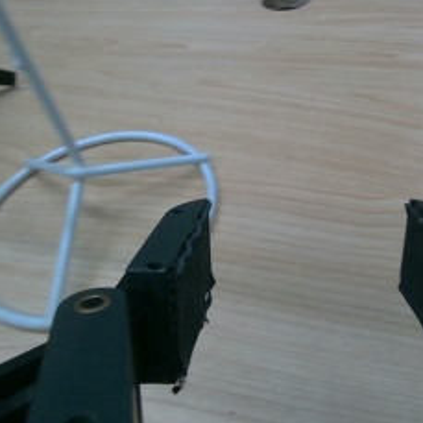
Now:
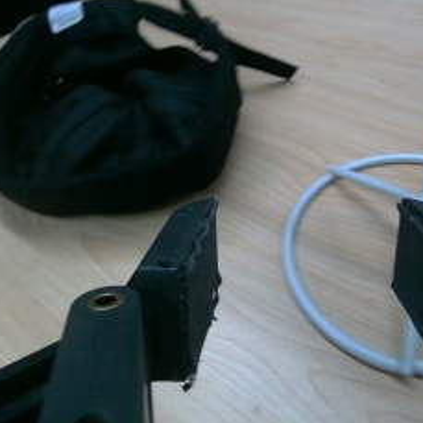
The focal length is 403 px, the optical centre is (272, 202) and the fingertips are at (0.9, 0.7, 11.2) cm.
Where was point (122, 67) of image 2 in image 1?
out of view
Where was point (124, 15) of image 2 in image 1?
out of view
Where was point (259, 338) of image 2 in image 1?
out of view
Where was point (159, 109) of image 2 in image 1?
out of view
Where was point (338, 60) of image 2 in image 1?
[68, 60]
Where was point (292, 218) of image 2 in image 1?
out of view
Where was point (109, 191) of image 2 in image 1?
out of view
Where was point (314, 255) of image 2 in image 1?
[0, 245]
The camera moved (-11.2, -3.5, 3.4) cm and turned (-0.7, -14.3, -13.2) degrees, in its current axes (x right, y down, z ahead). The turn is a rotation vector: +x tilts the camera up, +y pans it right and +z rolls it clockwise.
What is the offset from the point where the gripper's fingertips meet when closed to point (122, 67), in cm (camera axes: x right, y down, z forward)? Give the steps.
Same point in image 1: out of view, so can't triangulate
Depth ≈ 31.7 cm
Right of the camera = (x - centre x) × depth / focal length = (122 - 272) × 31.7 / 403 = -11.8 cm
Down from the camera = (y - centre y) × depth / focal length = (67 - 202) × 31.7 / 403 = -10.6 cm
From the fingertips = (right, down, depth) - fingertips = (-11.8, -10.6, 31.7) - (0.9, 0.7, 11.2) = (-12.7, -11.3, 20.5) cm
Between the fingers? no
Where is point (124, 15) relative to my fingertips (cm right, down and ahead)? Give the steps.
Same point in image 1: out of view, so can't triangulate
Depth ≈ 30.0 cm
Right of the camera ≈ -11.1 cm
Down from the camera ≈ -14.1 cm
From the fingertips = (right, down, depth) - fingertips = (-11.1, -14.1, 30.0) - (0.9, 0.7, 11.2) = (-12.0, -14.8, 18.8) cm
Between the fingers? no
